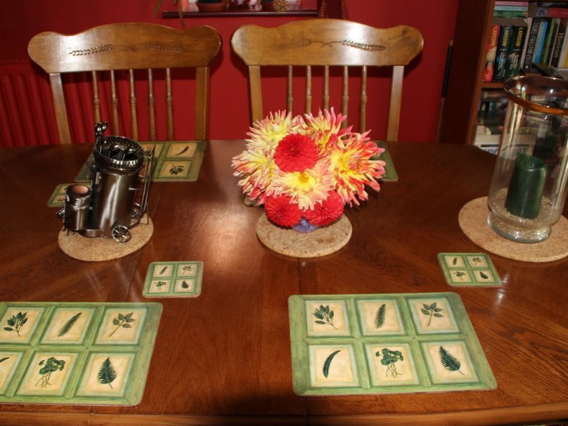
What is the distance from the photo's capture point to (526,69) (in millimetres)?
2344

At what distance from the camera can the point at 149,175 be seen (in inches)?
48.6

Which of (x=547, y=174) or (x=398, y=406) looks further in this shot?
(x=547, y=174)

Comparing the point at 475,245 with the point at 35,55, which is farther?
the point at 35,55

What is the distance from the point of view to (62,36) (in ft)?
5.20

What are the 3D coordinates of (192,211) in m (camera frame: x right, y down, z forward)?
(-0.21, 0.00, 1.31)

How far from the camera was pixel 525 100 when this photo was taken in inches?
43.3

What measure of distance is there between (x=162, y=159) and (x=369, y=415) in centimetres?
92

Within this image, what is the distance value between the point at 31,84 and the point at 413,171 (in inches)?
67.3

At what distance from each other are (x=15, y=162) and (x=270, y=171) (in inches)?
32.1

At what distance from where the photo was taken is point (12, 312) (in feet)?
3.36

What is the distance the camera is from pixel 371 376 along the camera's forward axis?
0.89 m

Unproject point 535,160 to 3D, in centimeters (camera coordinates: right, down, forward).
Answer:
(50, -10, 115)

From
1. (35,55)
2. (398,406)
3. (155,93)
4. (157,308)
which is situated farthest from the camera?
(155,93)

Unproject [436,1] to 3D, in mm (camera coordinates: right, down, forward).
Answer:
(637, -880, 2380)

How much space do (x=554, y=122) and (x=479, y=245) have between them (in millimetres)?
284

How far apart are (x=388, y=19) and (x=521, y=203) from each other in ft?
4.82

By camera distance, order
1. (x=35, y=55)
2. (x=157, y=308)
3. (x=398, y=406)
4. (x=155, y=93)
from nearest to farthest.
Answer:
(x=398, y=406) → (x=157, y=308) → (x=35, y=55) → (x=155, y=93)

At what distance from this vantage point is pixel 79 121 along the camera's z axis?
2.48m

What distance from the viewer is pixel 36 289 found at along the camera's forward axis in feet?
3.54

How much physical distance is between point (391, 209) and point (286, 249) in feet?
0.98

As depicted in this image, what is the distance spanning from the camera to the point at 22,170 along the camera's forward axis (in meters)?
1.47

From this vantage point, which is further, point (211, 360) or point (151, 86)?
point (151, 86)
